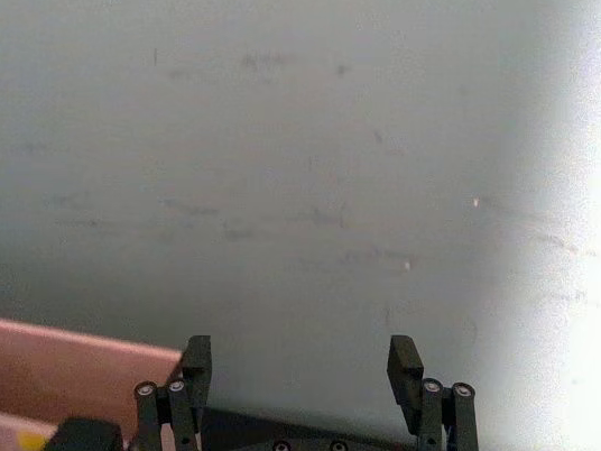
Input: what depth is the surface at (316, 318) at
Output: Roughly 34.3 centimetres.
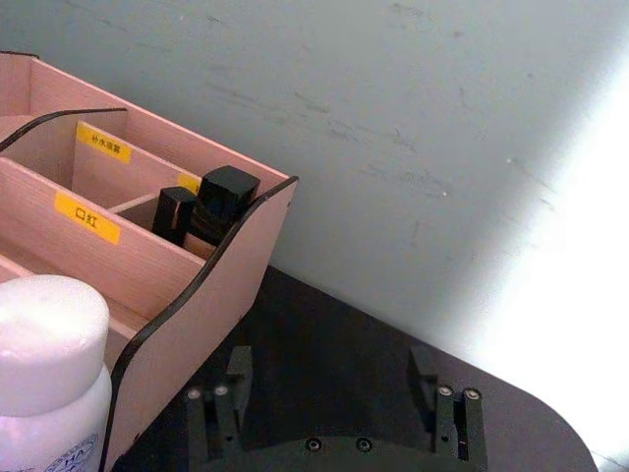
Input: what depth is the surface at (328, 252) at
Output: Roughly 43.7 centimetres.
